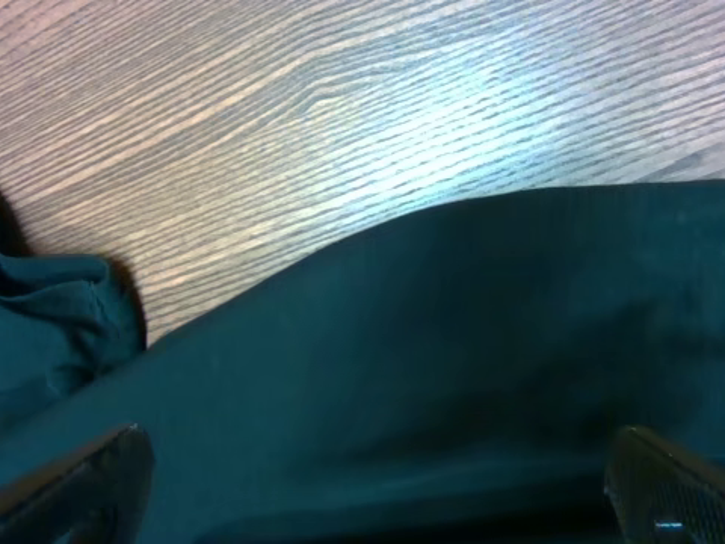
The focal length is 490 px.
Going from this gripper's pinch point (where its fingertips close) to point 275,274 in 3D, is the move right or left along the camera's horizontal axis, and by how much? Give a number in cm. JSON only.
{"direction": "left", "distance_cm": 4.4}

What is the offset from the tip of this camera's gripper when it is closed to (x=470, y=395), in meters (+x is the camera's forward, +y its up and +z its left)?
(0.129, -0.022, -0.047)

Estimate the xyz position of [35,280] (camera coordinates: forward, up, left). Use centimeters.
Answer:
(26.7, -0.4, 17.5)

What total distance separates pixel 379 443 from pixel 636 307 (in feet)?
0.432

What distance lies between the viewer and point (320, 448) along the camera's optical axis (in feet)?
0.801

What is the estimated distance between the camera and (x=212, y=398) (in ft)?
0.802

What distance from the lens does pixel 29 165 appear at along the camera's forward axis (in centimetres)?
28.3

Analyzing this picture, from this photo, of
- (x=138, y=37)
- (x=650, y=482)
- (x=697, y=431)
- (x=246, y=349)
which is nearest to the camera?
(x=650, y=482)

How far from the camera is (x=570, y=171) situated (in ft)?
0.705

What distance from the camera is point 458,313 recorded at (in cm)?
22.1

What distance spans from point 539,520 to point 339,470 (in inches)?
3.81

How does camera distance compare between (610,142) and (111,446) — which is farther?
(610,142)

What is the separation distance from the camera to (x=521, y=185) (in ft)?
0.723

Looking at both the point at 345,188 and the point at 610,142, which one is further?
the point at 345,188

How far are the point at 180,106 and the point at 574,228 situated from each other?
20.3cm

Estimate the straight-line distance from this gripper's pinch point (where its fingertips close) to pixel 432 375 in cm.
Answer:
13.7

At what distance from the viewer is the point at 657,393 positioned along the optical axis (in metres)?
0.197

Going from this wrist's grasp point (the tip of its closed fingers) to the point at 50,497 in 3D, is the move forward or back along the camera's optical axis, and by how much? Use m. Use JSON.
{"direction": "back", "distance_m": 0.026}

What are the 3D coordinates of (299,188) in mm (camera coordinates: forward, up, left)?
(246, 42, 31)

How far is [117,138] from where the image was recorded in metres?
0.268

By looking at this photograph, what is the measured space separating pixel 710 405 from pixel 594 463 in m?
0.051

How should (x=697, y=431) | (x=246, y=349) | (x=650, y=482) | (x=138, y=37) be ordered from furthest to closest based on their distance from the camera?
1. (x=138, y=37)
2. (x=246, y=349)
3. (x=697, y=431)
4. (x=650, y=482)

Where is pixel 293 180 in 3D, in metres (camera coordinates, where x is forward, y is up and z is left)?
(0.246, 0.046, 0.034)

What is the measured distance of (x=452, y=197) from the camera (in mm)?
229

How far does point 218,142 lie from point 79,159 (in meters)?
0.085

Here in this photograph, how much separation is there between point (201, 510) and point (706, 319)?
10.21 inches

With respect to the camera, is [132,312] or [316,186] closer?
[316,186]
